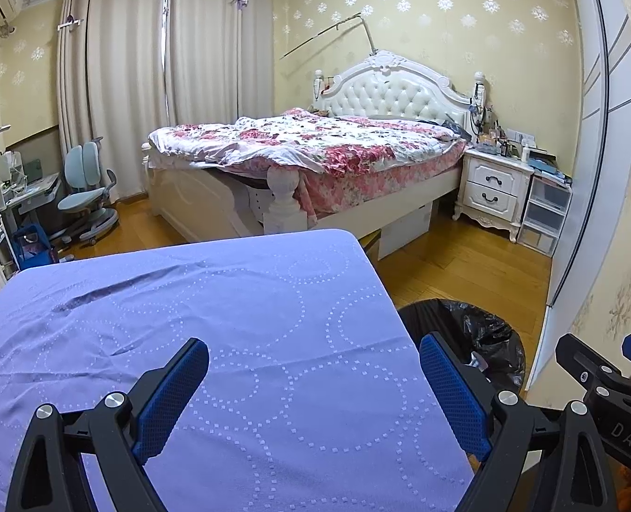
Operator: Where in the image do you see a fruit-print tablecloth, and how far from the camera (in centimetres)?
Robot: Not visible
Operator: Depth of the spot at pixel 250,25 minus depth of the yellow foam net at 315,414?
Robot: Not visible
